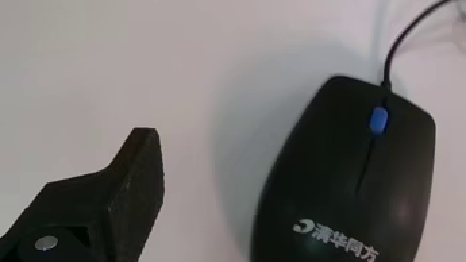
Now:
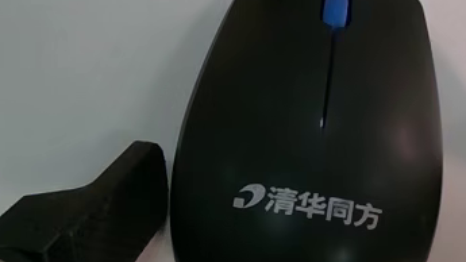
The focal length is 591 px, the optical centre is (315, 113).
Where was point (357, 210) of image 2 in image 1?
[364, 249]
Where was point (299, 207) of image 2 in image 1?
[331, 239]
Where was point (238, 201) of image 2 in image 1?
[296, 227]
